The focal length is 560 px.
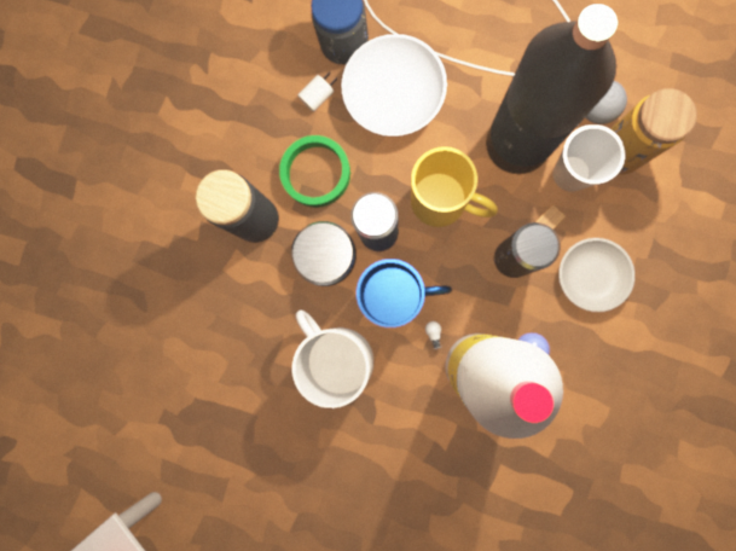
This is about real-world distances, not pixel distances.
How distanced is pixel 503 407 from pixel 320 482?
36.7cm

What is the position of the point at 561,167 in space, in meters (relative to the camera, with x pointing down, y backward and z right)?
(-0.134, -0.690, 0.239)

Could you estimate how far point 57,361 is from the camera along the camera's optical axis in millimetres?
776

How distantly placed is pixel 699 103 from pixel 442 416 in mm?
541

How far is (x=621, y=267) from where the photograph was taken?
2.385 ft

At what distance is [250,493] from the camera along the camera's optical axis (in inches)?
29.36

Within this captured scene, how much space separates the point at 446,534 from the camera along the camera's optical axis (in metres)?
0.726

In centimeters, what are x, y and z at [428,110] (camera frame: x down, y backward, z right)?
(-22.3, -75.3, 8.2)

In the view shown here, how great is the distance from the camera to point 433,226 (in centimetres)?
75.7

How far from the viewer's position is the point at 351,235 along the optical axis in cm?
76.4

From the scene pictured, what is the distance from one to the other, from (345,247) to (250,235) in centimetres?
12.1

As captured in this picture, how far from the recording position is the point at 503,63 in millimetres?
768

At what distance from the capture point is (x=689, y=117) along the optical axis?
0.606 m

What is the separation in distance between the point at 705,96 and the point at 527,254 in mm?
377

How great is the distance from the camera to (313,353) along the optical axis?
0.751m

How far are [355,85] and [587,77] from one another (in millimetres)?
353

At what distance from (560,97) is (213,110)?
488 mm

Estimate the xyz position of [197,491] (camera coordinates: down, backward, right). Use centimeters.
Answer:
(28.9, -75.0, -22.8)
